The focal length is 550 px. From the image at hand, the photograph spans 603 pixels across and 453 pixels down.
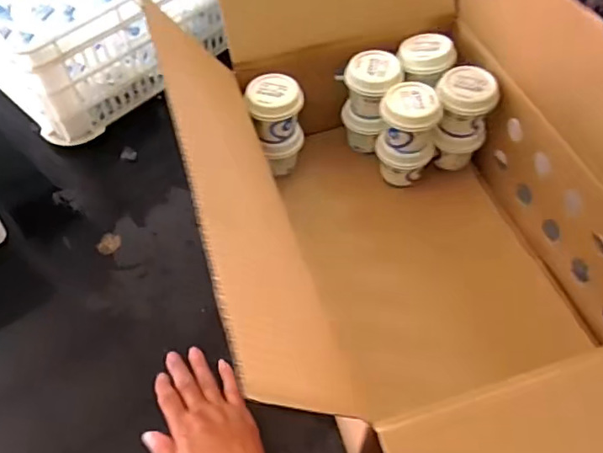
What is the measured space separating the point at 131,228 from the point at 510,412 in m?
0.505

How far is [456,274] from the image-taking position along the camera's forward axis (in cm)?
65.5

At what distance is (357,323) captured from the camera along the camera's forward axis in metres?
0.663

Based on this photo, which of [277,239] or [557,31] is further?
[557,31]

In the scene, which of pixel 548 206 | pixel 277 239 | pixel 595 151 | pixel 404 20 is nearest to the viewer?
pixel 277 239

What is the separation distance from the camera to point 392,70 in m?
0.680

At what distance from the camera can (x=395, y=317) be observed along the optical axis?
0.662 m

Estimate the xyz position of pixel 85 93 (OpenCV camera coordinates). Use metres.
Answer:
(-0.309, -0.191, 0.767)

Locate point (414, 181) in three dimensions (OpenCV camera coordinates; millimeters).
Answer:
(147, -59, 724)

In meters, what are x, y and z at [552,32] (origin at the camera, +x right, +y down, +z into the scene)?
(0.281, -0.217, 0.627)

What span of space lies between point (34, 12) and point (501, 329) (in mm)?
815

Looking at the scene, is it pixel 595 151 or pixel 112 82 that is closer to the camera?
pixel 595 151

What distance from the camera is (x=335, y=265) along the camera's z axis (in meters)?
0.680

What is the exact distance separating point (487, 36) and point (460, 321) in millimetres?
352

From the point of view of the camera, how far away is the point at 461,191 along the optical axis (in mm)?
708

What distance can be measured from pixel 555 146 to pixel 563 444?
12.62 inches

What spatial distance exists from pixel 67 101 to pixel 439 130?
504mm

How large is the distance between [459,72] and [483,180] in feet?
0.508

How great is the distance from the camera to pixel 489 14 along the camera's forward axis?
682mm

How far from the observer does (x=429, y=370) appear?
645mm

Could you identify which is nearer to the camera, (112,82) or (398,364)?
(398,364)

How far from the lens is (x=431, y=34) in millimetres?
706

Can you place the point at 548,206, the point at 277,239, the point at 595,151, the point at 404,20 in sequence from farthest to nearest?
the point at 404,20
the point at 548,206
the point at 595,151
the point at 277,239
